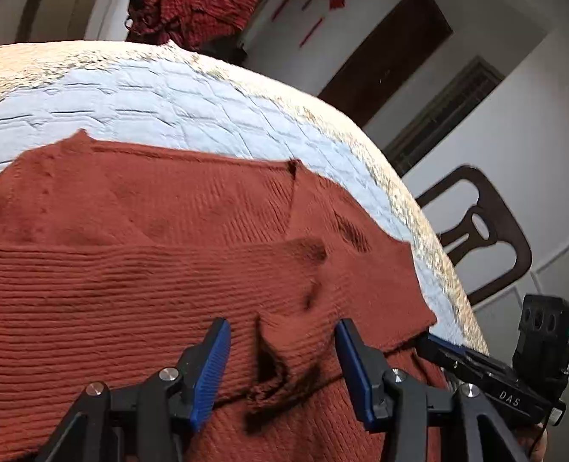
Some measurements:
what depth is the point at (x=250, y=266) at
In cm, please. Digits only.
15.2
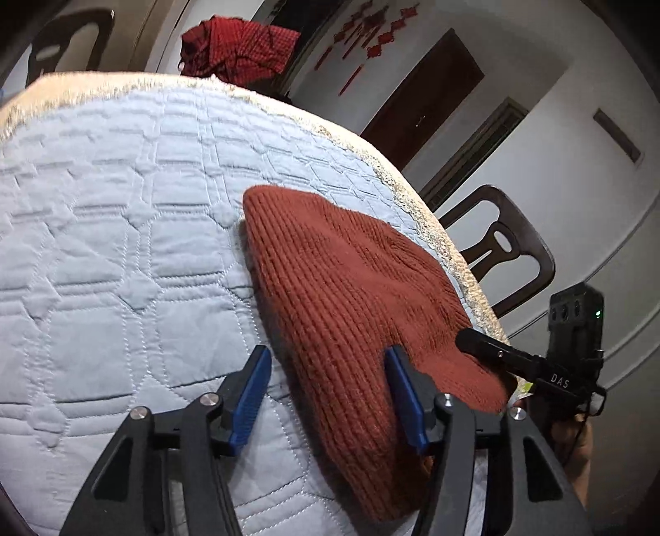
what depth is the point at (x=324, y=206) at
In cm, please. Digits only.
18.9
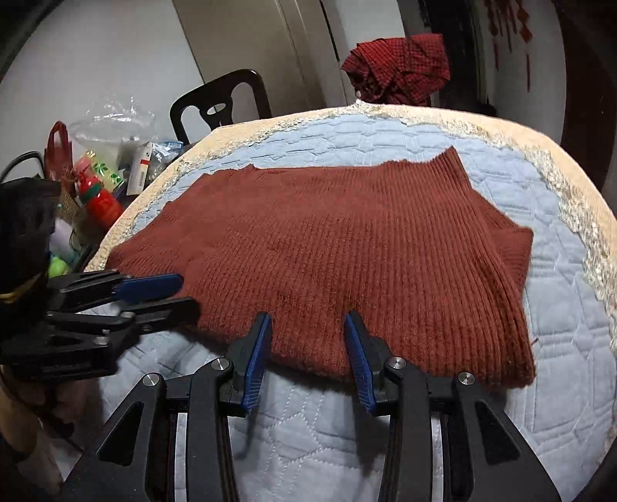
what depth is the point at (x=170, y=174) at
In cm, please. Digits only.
43.4
